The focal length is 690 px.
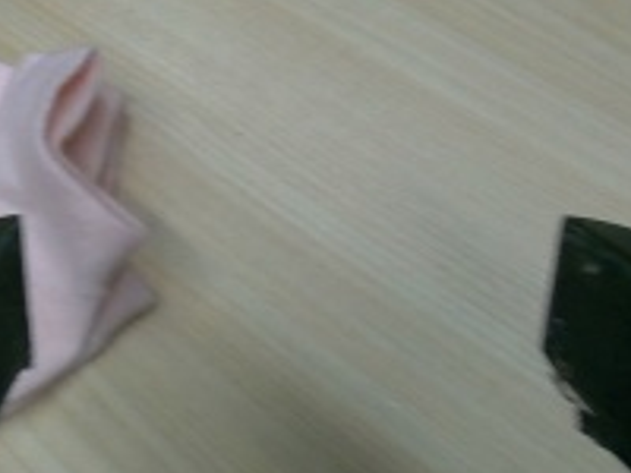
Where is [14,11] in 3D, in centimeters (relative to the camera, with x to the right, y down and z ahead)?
(-9.1, -6.8, 19.4)

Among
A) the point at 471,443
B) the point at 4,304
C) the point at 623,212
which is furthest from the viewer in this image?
the point at 623,212

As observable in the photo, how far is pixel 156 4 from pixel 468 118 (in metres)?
0.094

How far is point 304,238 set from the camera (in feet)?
0.557

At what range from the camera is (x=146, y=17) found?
0.194 m

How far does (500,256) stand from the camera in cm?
16.9

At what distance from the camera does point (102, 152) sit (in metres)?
0.175

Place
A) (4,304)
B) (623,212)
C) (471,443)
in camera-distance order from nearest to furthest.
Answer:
1. (4,304)
2. (471,443)
3. (623,212)

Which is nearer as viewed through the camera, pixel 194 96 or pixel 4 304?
pixel 4 304

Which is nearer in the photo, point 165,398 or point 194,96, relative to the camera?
point 165,398

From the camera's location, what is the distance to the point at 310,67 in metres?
0.188

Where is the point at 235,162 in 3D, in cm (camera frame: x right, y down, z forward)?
(-2.1, -1.9, 17.7)

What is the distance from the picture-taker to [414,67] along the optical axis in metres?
0.188

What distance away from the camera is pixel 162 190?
174mm

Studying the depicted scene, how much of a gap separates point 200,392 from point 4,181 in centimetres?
7.3

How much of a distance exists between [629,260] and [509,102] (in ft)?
0.357

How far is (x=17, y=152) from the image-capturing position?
164 mm

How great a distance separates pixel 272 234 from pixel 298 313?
0.021m

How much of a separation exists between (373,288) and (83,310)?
0.229ft

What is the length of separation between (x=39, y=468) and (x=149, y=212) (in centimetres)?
6.5

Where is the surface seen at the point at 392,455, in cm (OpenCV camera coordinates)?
(1.6, 4.7, 15.2)

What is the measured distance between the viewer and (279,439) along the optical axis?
0.153 meters

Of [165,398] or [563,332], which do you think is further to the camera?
[165,398]
